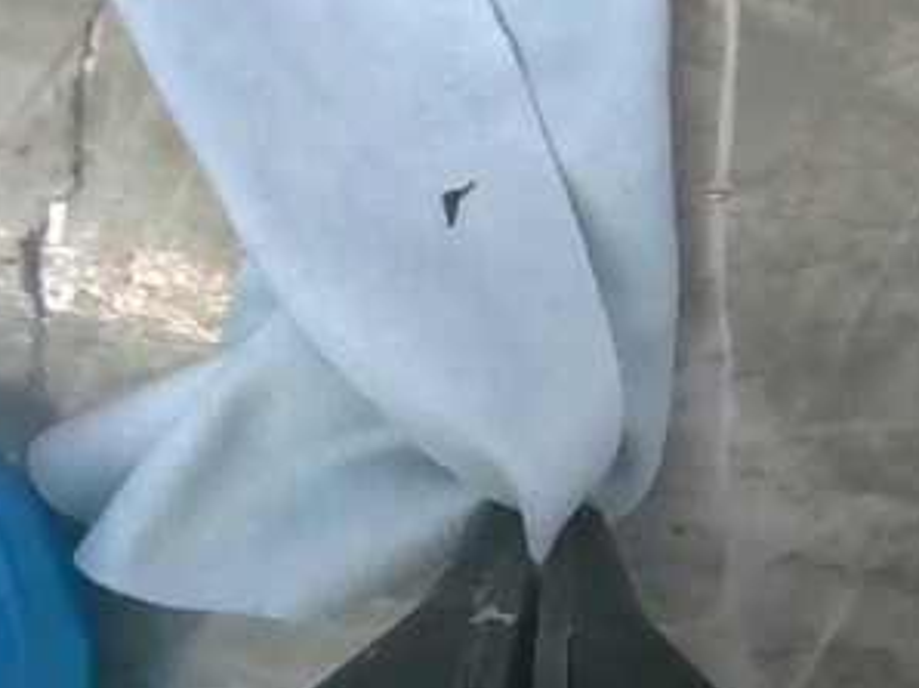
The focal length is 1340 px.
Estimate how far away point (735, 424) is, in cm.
15.6
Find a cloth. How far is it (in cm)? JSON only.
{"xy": [399, 41], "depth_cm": 14.6}
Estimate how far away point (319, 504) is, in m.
0.15
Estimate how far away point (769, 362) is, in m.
0.16
